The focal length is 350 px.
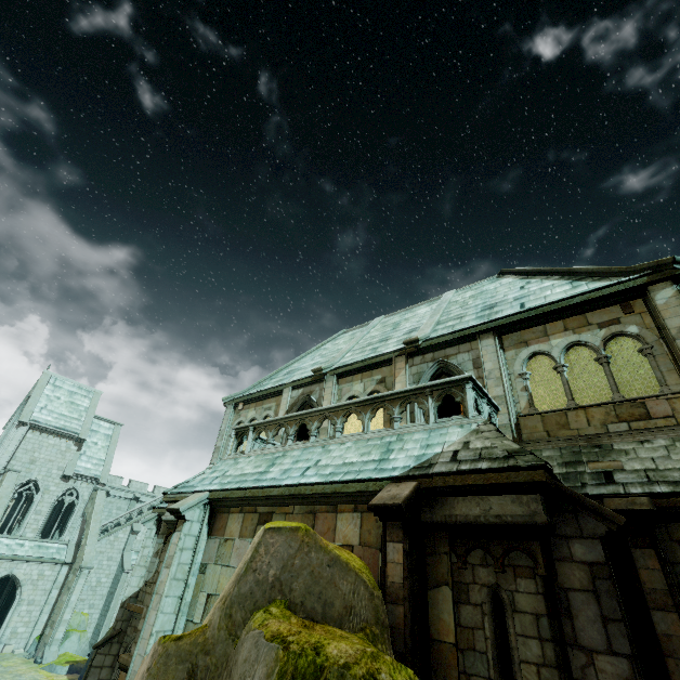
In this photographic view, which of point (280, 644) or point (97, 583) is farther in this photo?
point (97, 583)

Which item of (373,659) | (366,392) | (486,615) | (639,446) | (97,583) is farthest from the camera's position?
(97,583)

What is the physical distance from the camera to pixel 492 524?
226 inches

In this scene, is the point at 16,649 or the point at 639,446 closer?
the point at 639,446

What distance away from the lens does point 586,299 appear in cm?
977

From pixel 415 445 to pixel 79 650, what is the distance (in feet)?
114

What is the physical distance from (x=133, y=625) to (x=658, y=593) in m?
16.7

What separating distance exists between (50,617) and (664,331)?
4392cm

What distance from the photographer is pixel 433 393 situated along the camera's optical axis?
890cm

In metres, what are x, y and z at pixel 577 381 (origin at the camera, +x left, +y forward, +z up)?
(-14.21, 20.82, -2.53)

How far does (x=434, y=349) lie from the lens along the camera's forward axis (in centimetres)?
1229

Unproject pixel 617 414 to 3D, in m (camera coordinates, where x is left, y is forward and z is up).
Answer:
(-6.60, 8.28, -1.78)

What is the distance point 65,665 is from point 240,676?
3097 cm

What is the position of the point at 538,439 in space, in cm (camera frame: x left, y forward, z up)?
(-514, 900, -258)

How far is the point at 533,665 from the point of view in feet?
15.8

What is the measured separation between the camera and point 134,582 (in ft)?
46.6

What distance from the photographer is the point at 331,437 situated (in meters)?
10.3

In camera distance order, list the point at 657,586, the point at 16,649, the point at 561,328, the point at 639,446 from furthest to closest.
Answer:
the point at 16,649 → the point at 561,328 → the point at 639,446 → the point at 657,586

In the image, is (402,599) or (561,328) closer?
(402,599)

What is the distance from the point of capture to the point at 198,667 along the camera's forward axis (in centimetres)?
448

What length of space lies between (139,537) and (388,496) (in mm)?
40137

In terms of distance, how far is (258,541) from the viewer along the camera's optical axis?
5519 mm

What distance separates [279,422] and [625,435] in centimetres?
952
